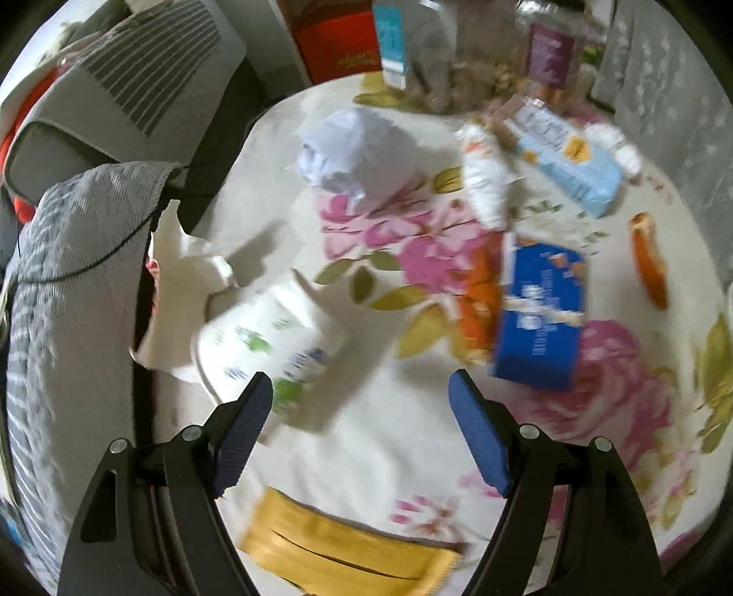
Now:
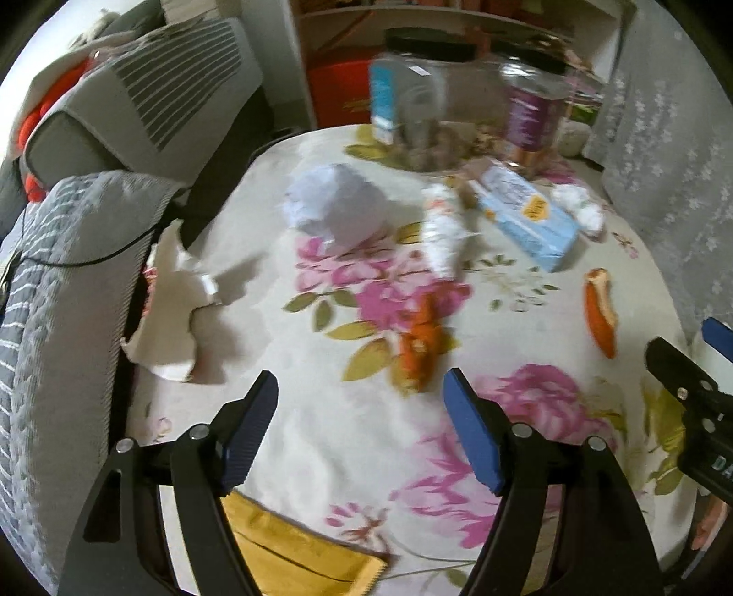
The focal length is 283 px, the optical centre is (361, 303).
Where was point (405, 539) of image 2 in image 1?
[478, 526]
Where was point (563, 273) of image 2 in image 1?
[608, 218]
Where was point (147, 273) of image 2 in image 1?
[150, 266]
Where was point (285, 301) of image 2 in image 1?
[315, 273]
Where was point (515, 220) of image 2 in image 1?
[558, 162]
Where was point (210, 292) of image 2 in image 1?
[224, 275]
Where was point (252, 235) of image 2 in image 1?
[263, 203]
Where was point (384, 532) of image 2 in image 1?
[456, 522]
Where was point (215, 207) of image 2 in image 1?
[217, 184]
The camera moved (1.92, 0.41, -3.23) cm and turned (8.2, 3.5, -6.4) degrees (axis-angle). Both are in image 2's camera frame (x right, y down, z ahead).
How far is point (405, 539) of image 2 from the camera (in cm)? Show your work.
In image 1: (478, 526)
Lens distortion: too large to triangulate
Estimated depth ≈ 13.8 cm
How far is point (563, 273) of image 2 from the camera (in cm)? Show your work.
In image 1: (608, 218)
Lens distortion: too large to triangulate
Estimated depth ≈ 22.0 cm
